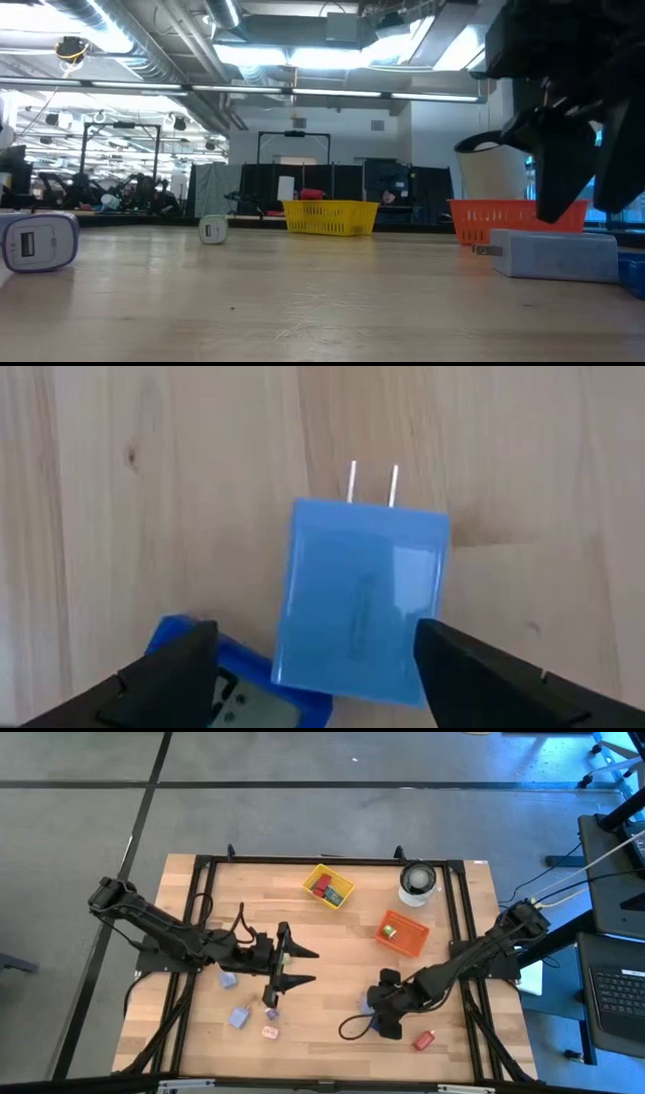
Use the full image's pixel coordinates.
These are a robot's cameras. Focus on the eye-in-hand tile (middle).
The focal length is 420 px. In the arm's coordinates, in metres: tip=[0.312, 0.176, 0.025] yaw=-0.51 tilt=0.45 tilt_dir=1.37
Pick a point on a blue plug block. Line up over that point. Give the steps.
Blue plug block: at (362, 600)
Where the gripper would land: (325, 634)
Gap right in the image ≈ 0.010 m
Gap up in the image ≈ 0.010 m
Image right, in the arm's axes = (cos(yaw), sin(yaw)) = (cos(-0.51), sin(-0.51)) = (0.873, -0.488)
Image up, in the arm's axes = (-sin(yaw), cos(yaw)) = (0.488, 0.873)
Move = gap right * image right + gap up * image up = 0.010 * (0.873, -0.488) + 0.010 * (0.488, 0.873) = (0.014, 0.004) m
New position = tip + move = (0.312, 0.176) + (0.014, 0.004) = (0.326, 0.180) m
Distance to move = sqrt(0.014^2 + 0.004^2) = 0.015 m
Lined up before the move (within 0.02 m)? 0.015 < 0.02, so yes
